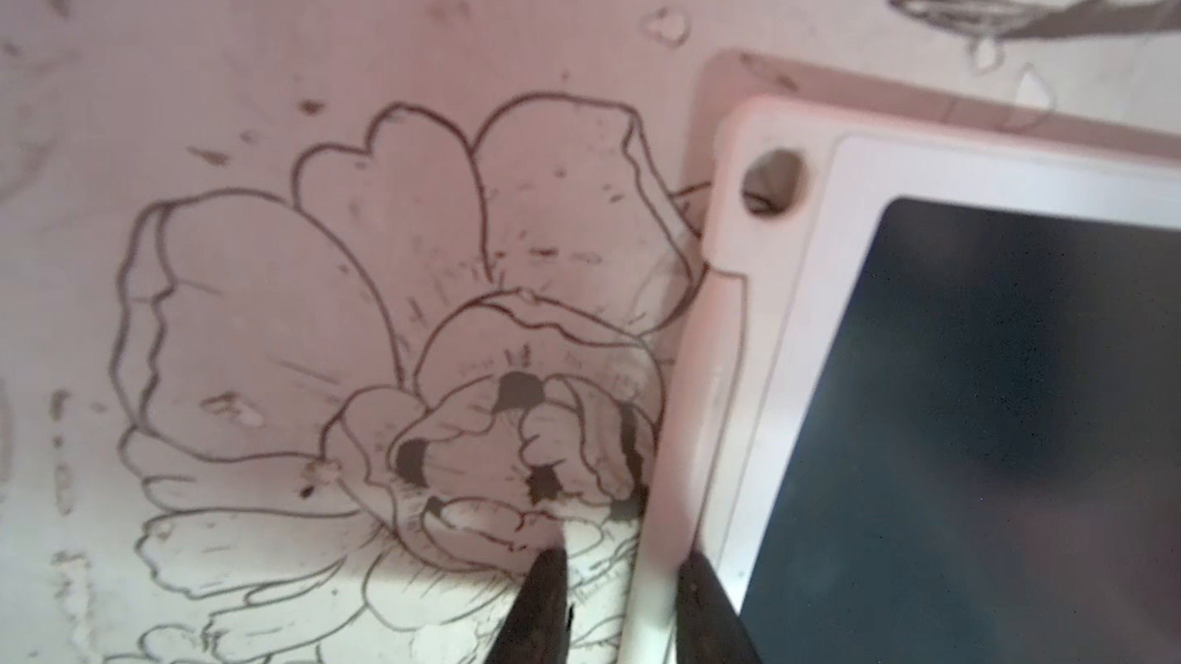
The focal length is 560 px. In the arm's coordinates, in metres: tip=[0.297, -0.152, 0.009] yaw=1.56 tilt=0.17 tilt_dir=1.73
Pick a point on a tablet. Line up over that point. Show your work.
Tablet: at (1025, 356)
Spot straight below the gripper: (624, 579)
Error right in the image ≈ 0.063 m
Error up in the image ≈ 0.037 m
Image right, in the arm's axes = (cos(yaw), sin(yaw)) = (cos(1.56), sin(1.56)) = (0.011, 1.000)
Image up, in the arm's axes = (-sin(yaw), cos(yaw)) = (-1.000, 0.011)
Move = error right × image right + error up × image up = 0.063 × (0.011, 1.000) + 0.037 × (-1.000, 0.011) = (-0.036, 0.063) m
Target = tip + move = (0.297, -0.152) + (-0.036, 0.063) = (0.261, -0.089) m
Distance to move = √((-0.036)² + 0.063²) = 0.073 m
Lined up already (within 0.02 m)? 0.073 ≥ 0.02, so no
